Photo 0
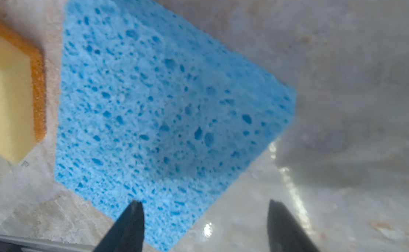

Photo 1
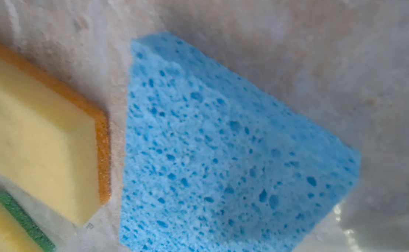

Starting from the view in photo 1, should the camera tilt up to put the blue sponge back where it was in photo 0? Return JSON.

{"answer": "no"}

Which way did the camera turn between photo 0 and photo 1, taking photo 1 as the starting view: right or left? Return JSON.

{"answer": "right"}

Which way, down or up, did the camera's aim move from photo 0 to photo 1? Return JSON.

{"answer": "up"}

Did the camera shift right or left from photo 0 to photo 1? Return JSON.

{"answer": "left"}

